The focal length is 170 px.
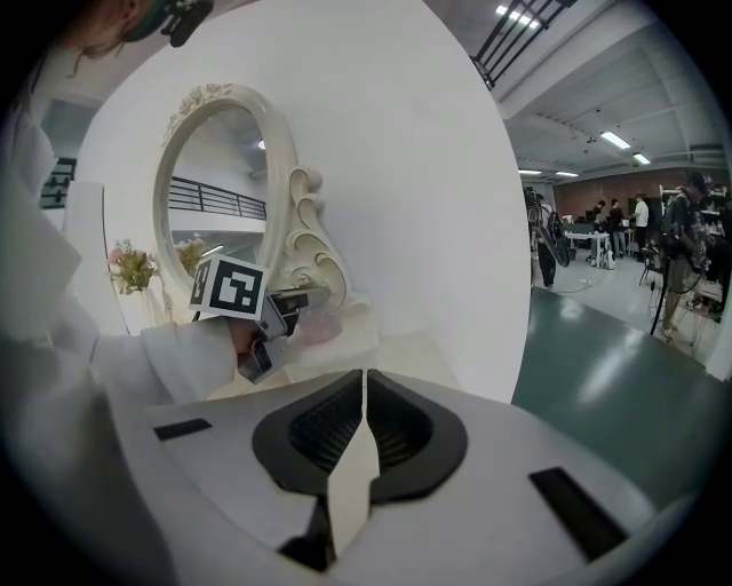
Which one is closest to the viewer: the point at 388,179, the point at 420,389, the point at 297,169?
the point at 420,389

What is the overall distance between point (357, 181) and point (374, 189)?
3.8cm

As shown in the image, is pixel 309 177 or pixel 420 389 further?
pixel 309 177

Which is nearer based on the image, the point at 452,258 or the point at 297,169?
the point at 297,169

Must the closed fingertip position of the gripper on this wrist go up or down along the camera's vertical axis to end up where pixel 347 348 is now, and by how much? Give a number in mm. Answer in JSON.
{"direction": "down", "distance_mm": 43}

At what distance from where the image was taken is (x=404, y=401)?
0.221 ft

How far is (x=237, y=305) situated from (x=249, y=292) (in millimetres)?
19

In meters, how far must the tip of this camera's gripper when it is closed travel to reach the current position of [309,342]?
0.216

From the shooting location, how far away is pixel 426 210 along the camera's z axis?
0.331 meters

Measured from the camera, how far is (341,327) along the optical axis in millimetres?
322

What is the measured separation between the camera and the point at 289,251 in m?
0.329

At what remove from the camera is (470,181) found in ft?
1.042

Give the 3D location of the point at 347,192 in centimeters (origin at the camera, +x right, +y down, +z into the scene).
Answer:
(-4.1, -19.3, 31.9)

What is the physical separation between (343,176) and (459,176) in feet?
0.821

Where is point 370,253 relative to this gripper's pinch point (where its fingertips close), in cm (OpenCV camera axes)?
(1.2, -12.7, 24.5)

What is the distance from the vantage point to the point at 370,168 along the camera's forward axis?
30.5 cm

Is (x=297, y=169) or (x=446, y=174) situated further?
(x=446, y=174)

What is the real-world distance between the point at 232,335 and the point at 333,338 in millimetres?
169

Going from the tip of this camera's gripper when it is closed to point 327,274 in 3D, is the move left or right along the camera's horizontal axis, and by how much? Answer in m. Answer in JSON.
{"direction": "left", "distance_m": 0.073}

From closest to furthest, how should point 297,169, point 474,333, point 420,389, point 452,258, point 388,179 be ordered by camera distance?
point 420,389, point 297,169, point 388,179, point 452,258, point 474,333

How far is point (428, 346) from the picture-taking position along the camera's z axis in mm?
361

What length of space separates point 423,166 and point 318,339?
402 millimetres

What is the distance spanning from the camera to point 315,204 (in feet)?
1.023

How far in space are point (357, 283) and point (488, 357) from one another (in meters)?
0.441

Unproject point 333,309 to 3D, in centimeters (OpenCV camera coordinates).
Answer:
(-6.7, 3.9, 33.2)

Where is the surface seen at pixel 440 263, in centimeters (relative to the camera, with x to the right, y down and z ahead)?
(16.1, -5.6, 36.1)

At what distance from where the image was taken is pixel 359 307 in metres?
0.366
